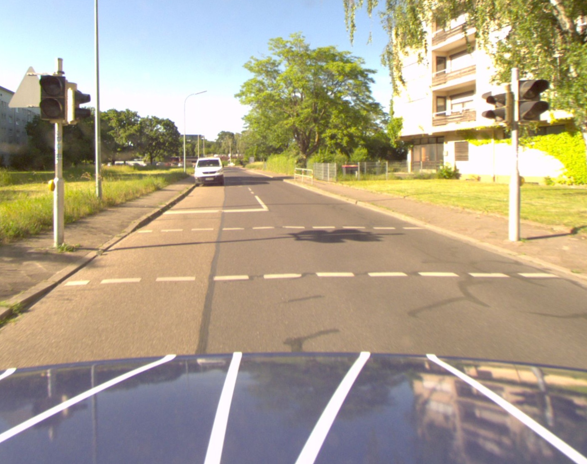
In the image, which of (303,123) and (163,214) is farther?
(303,123)

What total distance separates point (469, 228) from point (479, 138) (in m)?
18.0

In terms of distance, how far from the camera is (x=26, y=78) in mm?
5636

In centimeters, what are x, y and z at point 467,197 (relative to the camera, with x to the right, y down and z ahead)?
(644, -141, 1545)

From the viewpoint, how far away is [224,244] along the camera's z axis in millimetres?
7810

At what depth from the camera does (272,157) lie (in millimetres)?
53529

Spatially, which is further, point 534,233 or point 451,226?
point 451,226

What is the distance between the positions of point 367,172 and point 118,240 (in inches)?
994

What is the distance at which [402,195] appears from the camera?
16593 mm

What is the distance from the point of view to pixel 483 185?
21702 millimetres

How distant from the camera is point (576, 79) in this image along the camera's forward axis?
7.87m

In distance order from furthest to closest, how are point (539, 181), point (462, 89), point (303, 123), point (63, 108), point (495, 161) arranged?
point (303, 123) > point (462, 89) > point (495, 161) > point (539, 181) > point (63, 108)

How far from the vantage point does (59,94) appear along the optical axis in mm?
5447

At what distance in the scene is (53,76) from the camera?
218 inches

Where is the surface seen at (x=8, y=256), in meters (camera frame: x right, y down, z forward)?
(-4.98, 0.46, 6.09)

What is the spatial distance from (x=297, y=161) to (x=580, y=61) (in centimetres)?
2996

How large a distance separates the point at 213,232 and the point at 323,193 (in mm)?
11362

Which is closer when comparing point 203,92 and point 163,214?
point 163,214

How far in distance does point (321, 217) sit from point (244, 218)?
231cm

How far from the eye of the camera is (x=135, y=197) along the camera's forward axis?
14.9m

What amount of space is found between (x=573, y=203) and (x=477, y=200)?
2.70 metres

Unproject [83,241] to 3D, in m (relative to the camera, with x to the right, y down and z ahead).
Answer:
(-4.40, 0.23, 7.48)

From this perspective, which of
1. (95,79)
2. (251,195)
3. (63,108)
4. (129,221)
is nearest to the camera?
(63,108)
